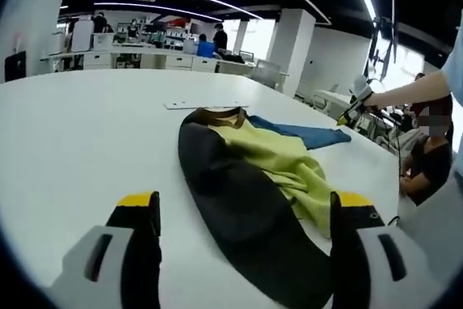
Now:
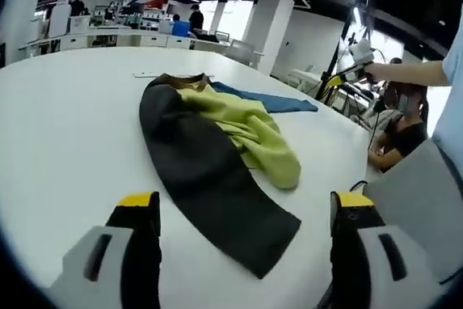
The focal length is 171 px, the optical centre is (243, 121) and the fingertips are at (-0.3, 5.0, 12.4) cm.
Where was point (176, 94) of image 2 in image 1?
[219, 138]
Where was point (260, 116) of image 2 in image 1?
[308, 163]
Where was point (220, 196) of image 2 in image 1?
[275, 252]
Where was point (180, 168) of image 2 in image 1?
[231, 222]
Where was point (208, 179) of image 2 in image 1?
[262, 237]
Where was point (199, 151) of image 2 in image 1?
[251, 208]
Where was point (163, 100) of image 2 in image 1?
[206, 146]
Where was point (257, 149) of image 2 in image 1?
[307, 200]
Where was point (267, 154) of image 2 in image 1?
[316, 207]
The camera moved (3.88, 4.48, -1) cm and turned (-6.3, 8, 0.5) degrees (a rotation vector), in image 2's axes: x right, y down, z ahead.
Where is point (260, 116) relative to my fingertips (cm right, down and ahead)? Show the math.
Same point in image 1: (308, 163)
Lens distortion: too large to triangulate
Depth ≈ 27.9 cm
Right of the camera = (x - centre x) * depth / focal length = (260 - 243) * 27.9 / 171 = 2.8 cm
Down from the camera = (y - centre y) * depth / focal length = (116 - 121) * 27.9 / 171 = -0.8 cm
Offset = (right, down, depth) - fingertips = (2.8, -0.8, 27.9) - (-0.3, 5.0, 12.4) = (3.1, -5.8, 15.5) cm
Between the fingers? no
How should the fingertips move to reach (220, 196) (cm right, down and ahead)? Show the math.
Same point in image 1: (275, 252)
Lens distortion: too large to triangulate
Depth ≈ 17.2 cm
Right of the camera ≈ -2.4 cm
Down from the camera ≈ 8.1 cm
Offset = (right, down, depth) - fingertips = (-2.4, 8.1, 17.2) - (-0.3, 5.0, 12.4) = (-2.1, 3.1, 4.8) cm
Between the fingers? no
